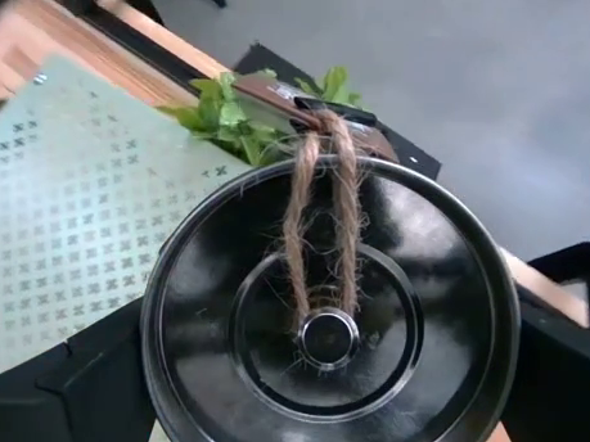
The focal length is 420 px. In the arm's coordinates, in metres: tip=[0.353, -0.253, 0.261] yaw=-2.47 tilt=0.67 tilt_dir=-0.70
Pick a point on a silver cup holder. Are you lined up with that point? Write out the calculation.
Silver cup holder: pixel (333, 327)
Going straight down, the gripper lands at: (327, 302)
Offset right in the image ≈ 0.002 m
Offset up in the image ≈ -0.008 m
Image right, in the arm's axes = (cos(yaw), sin(yaw)) = (cos(-2.47), sin(-2.47)) = (-0.783, -0.622)
Image up, in the arm's axes = (-sin(yaw), cos(yaw)) = (0.622, -0.783)
Move = offset right · image right + offset up · image up = 0.002 · (-0.783, -0.622) + (-0.008) · (0.622, -0.783) = (-0.007, 0.005) m
Target = tip + move = (0.353, -0.253) + (-0.007, 0.005) = (0.346, -0.248) m
Length of the move = √((-0.007)² + 0.005²) = 0.009 m
Lined up (within 0.02 m)? 0.009 < 0.02, so yes
